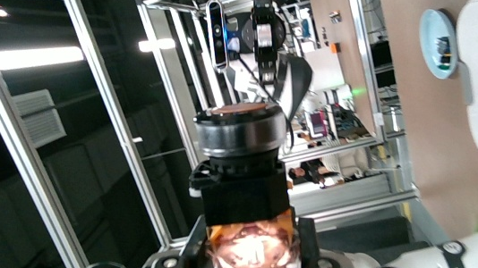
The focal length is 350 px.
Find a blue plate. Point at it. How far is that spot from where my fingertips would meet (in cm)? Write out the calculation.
Where the fingertips would meet: at (258, 237), depth ≈ 16.4 cm
Blue plate: at (437, 33), depth ≈ 84.9 cm
Forward = object depth - fingertip depth = 84.9 - 16.4 = 68.5 cm
Right of the fingertips ≈ 39.5 cm
Down from the fingertips ≈ -25.2 cm
Distance = √(forward² + right² + down²) = √(68.5² + 39.5² + (-25.2)²) = 83.0 cm
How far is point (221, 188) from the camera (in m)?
0.13
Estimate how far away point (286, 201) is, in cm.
13.8
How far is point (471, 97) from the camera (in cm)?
48.4
